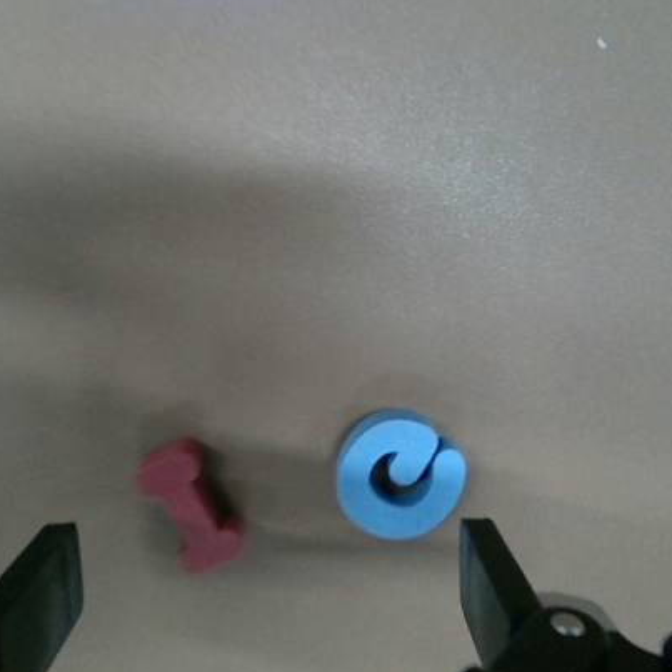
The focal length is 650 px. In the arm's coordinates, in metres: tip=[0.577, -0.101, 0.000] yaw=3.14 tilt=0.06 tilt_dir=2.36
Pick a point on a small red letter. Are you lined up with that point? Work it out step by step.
Small red letter: pixel (192, 504)
Where the gripper would land: (271, 515)
Error right in the image ≈ -0.020 m
Error up in the image ≈ 0.008 m
Image right, in the arm's axes = (cos(yaw), sin(yaw)) = (cos(3.14), sin(3.14)) = (-1.000, 0.002)
Image up, in the arm's axes = (-sin(yaw), cos(yaw)) = (-0.002, -1.000)
Move = error right × image right + error up × image up = -0.020 × (-1.000, 0.002) + 0.008 × (-0.002, -1.000) = (0.020, -0.008) m
New position = tip + move = (0.577, -0.101) + (0.020, -0.008) = (0.597, -0.109) m
Distance to move = √(0.020² + (-0.008)²) = 0.022 m
Lined up (within 0.02 m)? 0.022 ≥ 0.02, so no
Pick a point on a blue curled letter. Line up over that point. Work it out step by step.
Blue curled letter: pixel (399, 474)
Where the gripper would land: (271, 515)
Error right in the image ≈ 0.033 m
Error up in the image ≈ 0.014 m
Image right, in the arm's axes = (cos(yaw), sin(yaw)) = (cos(3.14), sin(3.14)) = (-1.000, 0.002)
Image up, in the arm's axes = (-sin(yaw), cos(yaw)) = (-0.002, -1.000)
Move = error right × image right + error up × image up = 0.033 × (-1.000, 0.002) + 0.014 × (-0.002, -1.000) = (-0.033, -0.014) m
New position = tip + move = (0.577, -0.101) + (-0.033, -0.014) = (0.544, -0.115) m
Distance to move = √((-0.033)² + (-0.014)²) = 0.036 m
Lined up before moving (within 0.02 m)? 0.036 ≥ 0.02, so no
